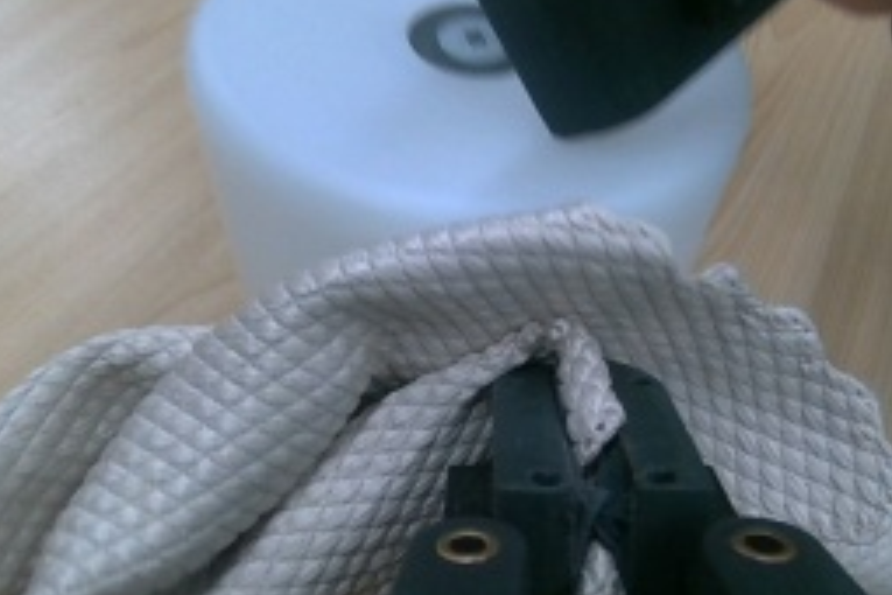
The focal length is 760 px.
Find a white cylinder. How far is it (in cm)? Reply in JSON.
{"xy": [372, 145], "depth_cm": 9.8}
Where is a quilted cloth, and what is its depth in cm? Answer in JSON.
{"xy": [176, 505], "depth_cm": 8.9}
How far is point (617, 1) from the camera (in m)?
0.078
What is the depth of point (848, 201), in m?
0.279
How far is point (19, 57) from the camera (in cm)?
28.0
